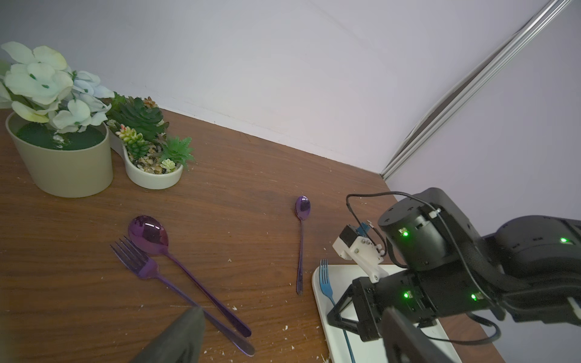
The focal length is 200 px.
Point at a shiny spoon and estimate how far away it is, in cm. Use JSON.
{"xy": [148, 235], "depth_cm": 27.7}
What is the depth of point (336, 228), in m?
0.516
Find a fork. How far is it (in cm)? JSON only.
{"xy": [134, 259], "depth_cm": 26.6}
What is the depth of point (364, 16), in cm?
46.3
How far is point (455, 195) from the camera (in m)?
0.664
